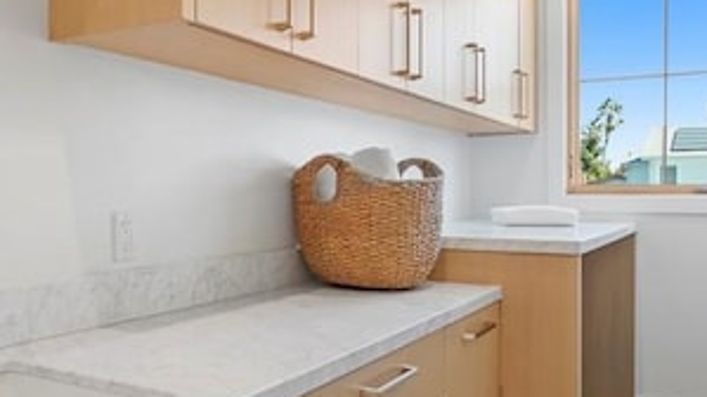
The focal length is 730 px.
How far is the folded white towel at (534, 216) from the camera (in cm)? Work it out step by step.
Edge pixels: (489, 216), (579, 216)
Actual size ≈ 33.5 cm
Apparent size = 579 − 489 = 90 px
Depth = focal length × actual size ÷ apparent size = 730 × 33.5 ÷ 90 = 271.7 cm
